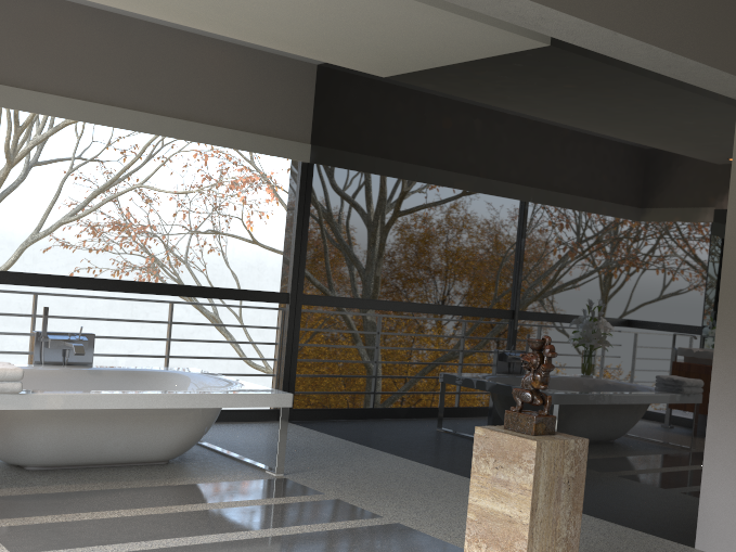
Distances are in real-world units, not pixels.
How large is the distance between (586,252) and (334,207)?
2668 mm

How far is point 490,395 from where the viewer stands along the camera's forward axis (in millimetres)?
6156

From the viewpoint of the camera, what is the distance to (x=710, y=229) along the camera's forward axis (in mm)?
4958

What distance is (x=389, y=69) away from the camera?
7075 millimetres

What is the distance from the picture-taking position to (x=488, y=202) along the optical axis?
6315mm

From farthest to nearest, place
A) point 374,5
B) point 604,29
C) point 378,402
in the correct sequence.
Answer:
point 378,402 > point 374,5 > point 604,29

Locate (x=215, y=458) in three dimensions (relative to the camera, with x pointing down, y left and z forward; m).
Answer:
(1.18, 0.99, 6.23)

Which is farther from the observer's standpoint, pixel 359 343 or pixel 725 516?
pixel 359 343

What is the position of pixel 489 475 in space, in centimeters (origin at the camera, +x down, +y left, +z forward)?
(76, -46, 362)

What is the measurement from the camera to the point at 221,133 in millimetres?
7589

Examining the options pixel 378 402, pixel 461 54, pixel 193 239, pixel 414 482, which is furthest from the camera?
pixel 193 239

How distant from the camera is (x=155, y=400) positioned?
5333mm

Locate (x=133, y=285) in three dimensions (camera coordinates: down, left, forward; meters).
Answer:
(0.08, 1.75, 7.26)

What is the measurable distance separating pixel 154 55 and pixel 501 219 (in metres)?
2.95

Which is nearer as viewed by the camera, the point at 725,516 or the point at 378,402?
the point at 725,516

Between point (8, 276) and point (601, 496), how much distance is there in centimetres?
422

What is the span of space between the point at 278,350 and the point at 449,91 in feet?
20.1

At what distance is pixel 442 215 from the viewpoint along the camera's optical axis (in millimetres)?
6670

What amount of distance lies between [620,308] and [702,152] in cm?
96

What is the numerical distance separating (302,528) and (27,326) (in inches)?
175

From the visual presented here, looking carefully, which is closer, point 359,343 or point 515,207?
point 515,207

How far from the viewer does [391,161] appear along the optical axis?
7.18 metres

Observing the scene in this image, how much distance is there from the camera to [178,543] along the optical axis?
4209mm
